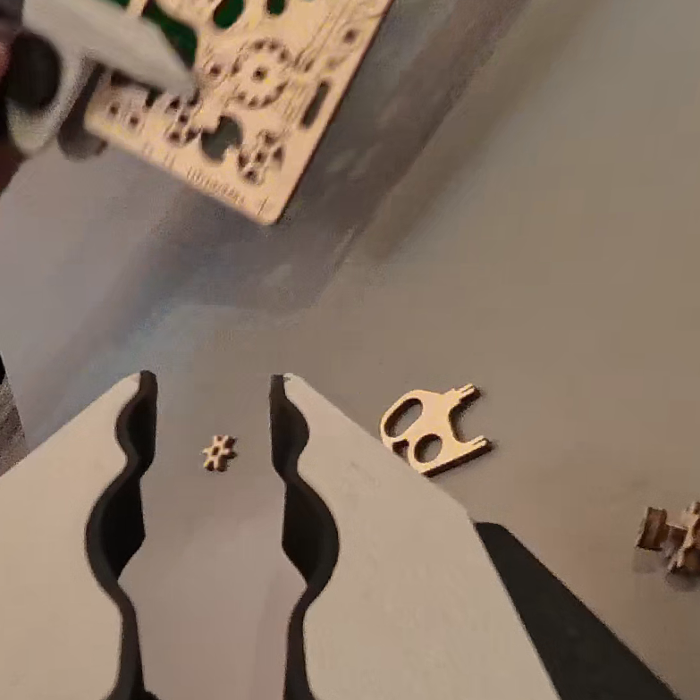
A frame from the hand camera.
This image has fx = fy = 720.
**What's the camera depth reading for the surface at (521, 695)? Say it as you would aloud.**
seventy-two millimetres

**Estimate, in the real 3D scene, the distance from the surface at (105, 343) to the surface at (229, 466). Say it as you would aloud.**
one hundred fifty-six millimetres

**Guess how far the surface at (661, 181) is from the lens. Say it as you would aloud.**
two hundred nineteen millimetres

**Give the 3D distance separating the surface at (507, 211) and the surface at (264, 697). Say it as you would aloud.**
one hundred sixty-eight millimetres

